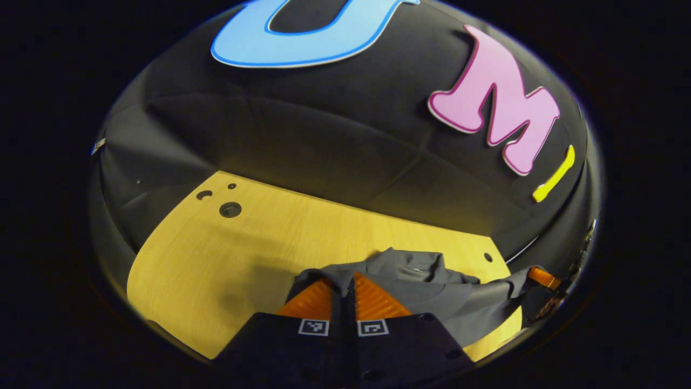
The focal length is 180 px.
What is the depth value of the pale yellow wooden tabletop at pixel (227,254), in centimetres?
Roughly 25.5 cm
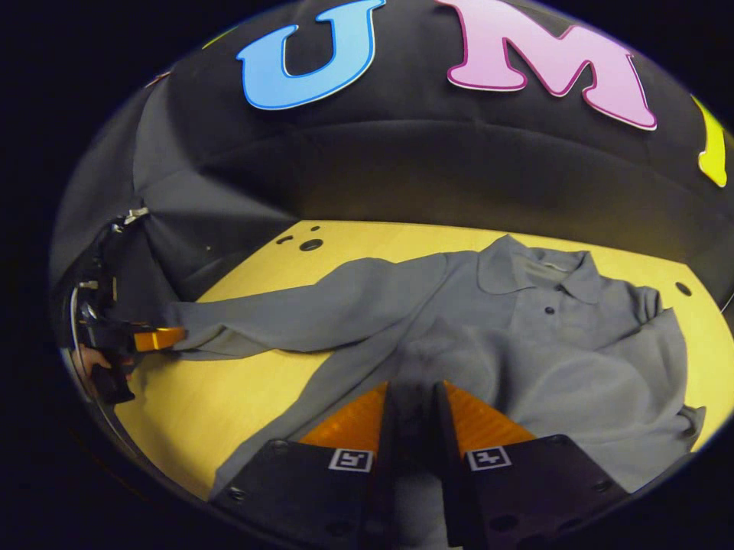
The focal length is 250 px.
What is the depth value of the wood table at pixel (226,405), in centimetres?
Roughly 22.5 cm
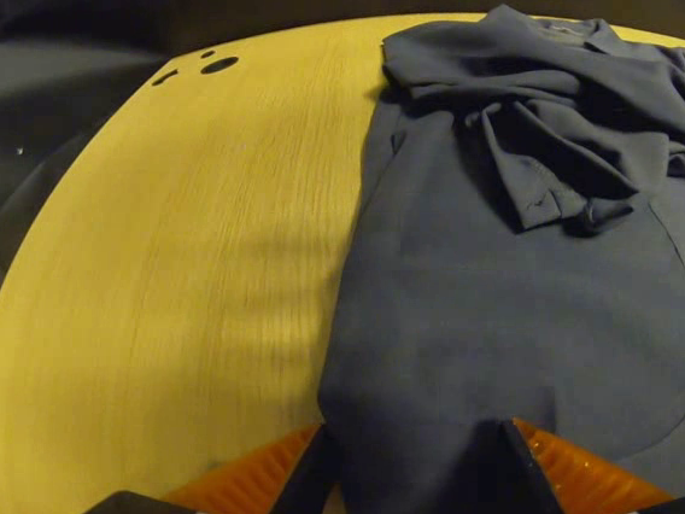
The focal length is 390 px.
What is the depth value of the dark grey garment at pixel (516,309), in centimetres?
Roughly 16.1 cm
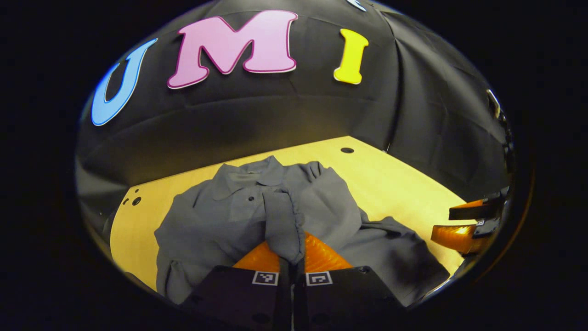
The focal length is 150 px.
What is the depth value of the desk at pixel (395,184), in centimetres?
Roughly 36.8 cm
